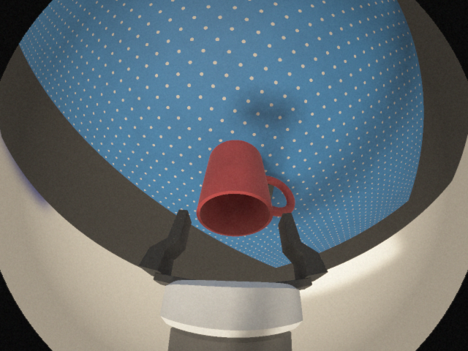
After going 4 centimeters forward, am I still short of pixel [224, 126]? yes
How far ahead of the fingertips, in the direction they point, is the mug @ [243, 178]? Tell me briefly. Close to 2.4 centimeters.
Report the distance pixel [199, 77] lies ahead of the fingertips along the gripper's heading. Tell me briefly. Around 9.1 centimeters forward.
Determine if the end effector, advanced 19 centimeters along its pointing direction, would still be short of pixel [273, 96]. no
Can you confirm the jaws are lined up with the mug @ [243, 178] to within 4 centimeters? yes
